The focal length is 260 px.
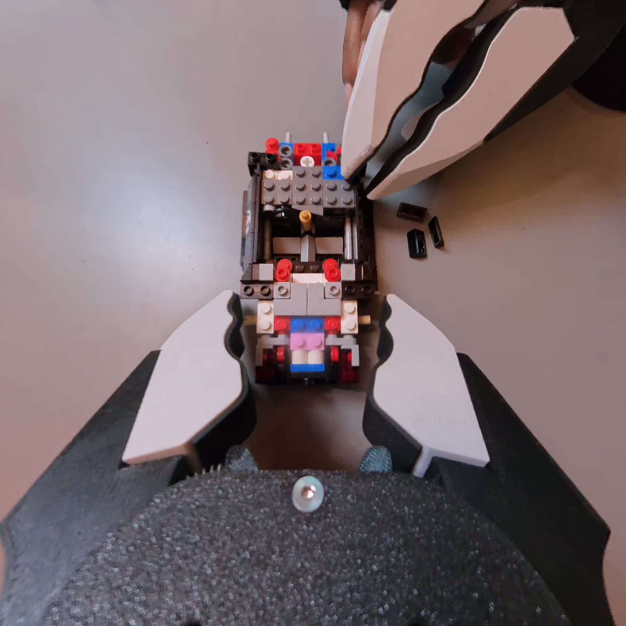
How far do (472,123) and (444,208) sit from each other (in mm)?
51

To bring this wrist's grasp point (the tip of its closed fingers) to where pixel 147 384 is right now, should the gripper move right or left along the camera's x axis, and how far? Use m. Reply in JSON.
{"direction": "left", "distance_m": 0.046}

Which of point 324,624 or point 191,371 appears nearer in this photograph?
point 324,624

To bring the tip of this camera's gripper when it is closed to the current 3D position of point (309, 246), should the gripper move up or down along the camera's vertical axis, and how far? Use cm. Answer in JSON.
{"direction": "up", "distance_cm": 2.6}

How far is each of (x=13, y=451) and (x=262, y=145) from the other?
21.5cm

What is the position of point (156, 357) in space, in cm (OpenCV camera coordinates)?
(-5.0, 1.4, 8.4)

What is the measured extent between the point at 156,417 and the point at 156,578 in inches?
1.33

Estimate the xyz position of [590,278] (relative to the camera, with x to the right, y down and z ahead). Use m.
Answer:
(0.161, -0.020, 0.153)

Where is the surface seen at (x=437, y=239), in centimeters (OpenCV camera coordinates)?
(7.2, -4.3, 15.2)

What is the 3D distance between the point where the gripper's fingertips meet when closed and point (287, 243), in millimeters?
32

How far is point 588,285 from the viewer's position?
5.98 inches

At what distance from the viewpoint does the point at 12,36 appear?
184mm

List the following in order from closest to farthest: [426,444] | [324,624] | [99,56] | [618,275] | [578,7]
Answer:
[324,624] → [426,444] → [578,7] → [618,275] → [99,56]

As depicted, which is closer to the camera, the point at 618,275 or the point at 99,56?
the point at 618,275

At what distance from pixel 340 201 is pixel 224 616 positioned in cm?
14.1

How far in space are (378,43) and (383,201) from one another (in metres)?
0.07

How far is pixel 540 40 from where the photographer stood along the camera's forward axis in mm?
102

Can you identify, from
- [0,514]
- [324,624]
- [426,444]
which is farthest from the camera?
[0,514]

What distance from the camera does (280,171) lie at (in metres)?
0.14

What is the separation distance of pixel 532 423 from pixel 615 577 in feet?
0.24

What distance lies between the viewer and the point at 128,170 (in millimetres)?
164

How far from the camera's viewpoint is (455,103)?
11.1 centimetres

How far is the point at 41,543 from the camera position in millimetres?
45

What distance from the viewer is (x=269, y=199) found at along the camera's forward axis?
0.13m

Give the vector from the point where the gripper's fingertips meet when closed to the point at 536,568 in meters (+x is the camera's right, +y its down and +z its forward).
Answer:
(0.038, 0.052, -0.099)

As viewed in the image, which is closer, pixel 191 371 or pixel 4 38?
pixel 191 371

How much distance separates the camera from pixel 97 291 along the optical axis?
148mm
